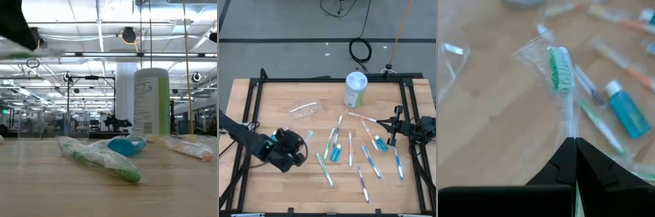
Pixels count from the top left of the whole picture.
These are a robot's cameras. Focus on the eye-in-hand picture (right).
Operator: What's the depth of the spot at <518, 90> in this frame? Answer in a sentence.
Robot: From the lens, the spot at <518, 90> is about 30.6 centimeters away.
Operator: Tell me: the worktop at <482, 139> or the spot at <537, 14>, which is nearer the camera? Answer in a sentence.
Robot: Of the spot at <537, 14> and the worktop at <482, 139>, the one nearer the lens is the worktop at <482, 139>.
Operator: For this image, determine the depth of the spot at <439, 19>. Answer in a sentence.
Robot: The distance from the camera to the spot at <439, 19> comes out to 37.2 centimeters.
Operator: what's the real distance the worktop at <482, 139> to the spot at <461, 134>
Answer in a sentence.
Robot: The real-world distance between the worktop at <482, 139> and the spot at <461, 134> is approximately 3.0 centimeters.
